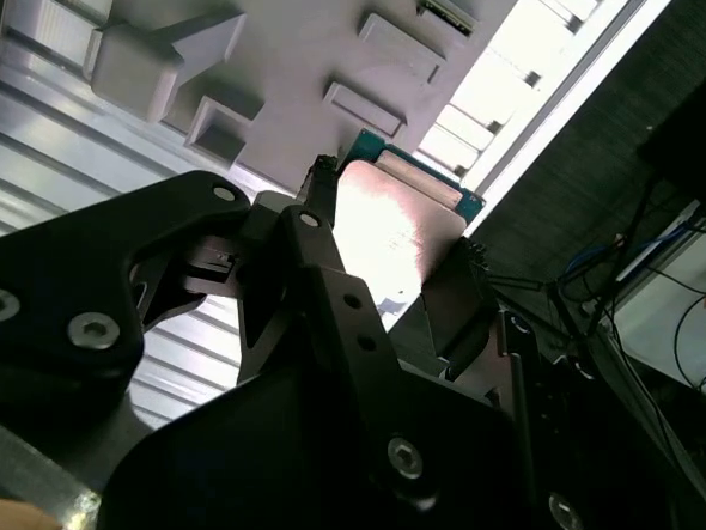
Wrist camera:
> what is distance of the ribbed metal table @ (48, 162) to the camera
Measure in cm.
36.2 cm
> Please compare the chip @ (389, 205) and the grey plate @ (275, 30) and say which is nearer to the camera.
The chip
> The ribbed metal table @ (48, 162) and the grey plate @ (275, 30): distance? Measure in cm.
20.7 cm
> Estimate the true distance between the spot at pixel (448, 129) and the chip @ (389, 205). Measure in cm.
22.1 cm
